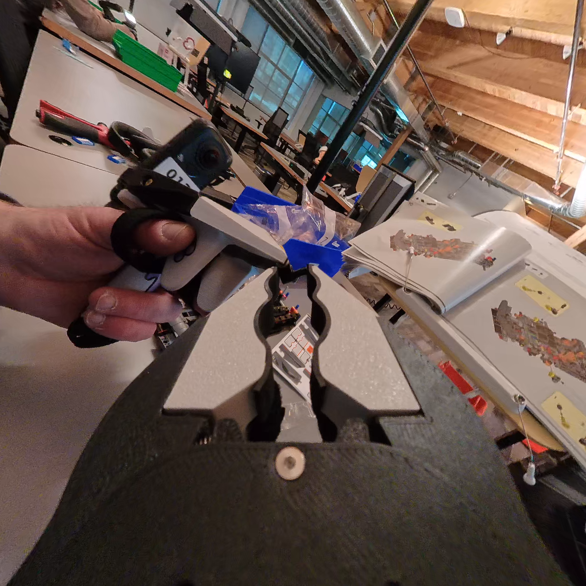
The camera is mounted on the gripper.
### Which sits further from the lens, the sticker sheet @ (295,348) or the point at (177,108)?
The point at (177,108)

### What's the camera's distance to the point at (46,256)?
Approx. 0.153 metres

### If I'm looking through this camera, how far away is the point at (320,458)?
Approx. 0.050 metres

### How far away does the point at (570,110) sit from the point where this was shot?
Approx. 3.281 metres

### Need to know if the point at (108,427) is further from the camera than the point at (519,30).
No

